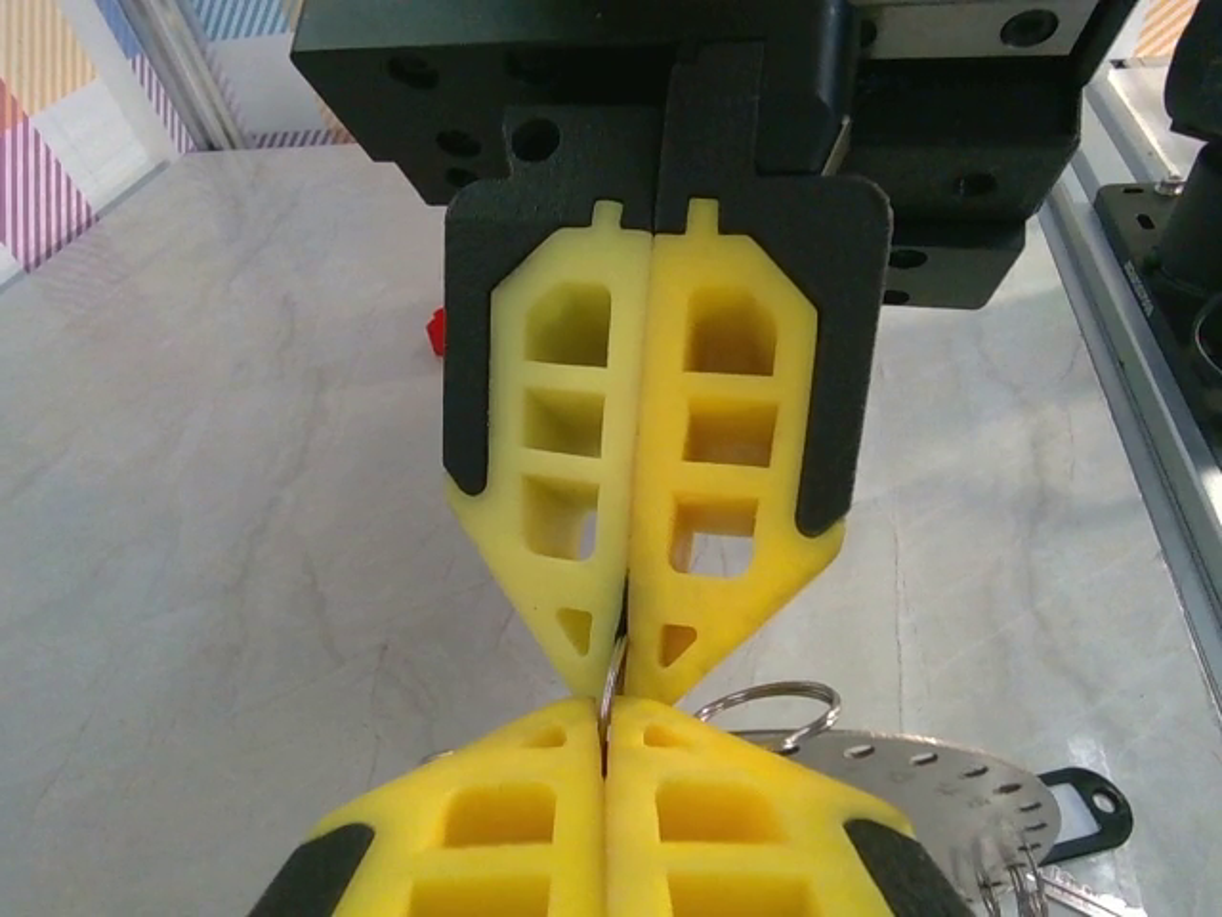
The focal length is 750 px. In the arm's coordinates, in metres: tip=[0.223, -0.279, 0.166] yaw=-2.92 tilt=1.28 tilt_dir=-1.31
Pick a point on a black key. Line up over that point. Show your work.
Black key: at (1083, 812)
Where the gripper would land: below the image
Error right in the image ≈ 0.116 m
Error up in the image ≈ 0.042 m
Image right, in the arm's axes = (cos(yaw), sin(yaw)) = (cos(-2.92), sin(-2.92)) = (-0.976, -0.220)
Image up, in the arm's axes = (-sin(yaw), cos(yaw)) = (0.220, -0.976)
Move = error right × image right + error up × image up = 0.116 × (-0.976, -0.220) + 0.042 × (0.220, -0.976) = (-0.104, -0.067) m
Target = tip + move = (0.223, -0.279) + (-0.104, -0.067) = (0.119, -0.346) m
Distance to move = √((-0.104)² + (-0.067)²) = 0.124 m
Lined up to begin with (within 0.02 m)? 0.124 ≥ 0.02, so no
